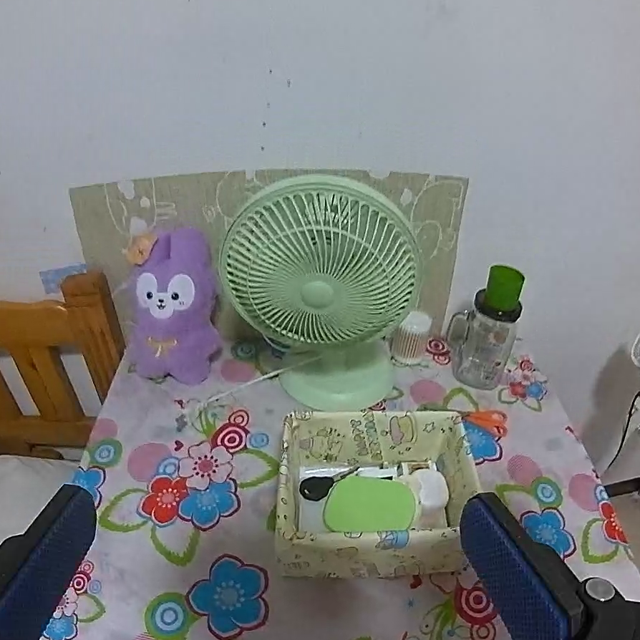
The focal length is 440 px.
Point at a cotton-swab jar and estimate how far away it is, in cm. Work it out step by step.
Location: (414, 337)
Edges: (402, 363), (419, 311)
Size in the image = sqrt((419 - 402)^2 + (363 - 311)^2) = 55 px
Actual size: about 8.8 cm
Depth = focal length * actual size / size in the image = 440 * 8.8 / 55 = 70.4 cm
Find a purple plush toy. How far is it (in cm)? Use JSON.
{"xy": [174, 307], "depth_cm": 60.8}
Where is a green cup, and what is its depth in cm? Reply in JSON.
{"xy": [504, 288], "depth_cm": 53.0}
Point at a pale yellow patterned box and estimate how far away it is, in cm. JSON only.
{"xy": [367, 552], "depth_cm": 36.4}
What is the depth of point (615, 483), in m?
1.15
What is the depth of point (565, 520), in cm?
43.7
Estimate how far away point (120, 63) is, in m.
0.46
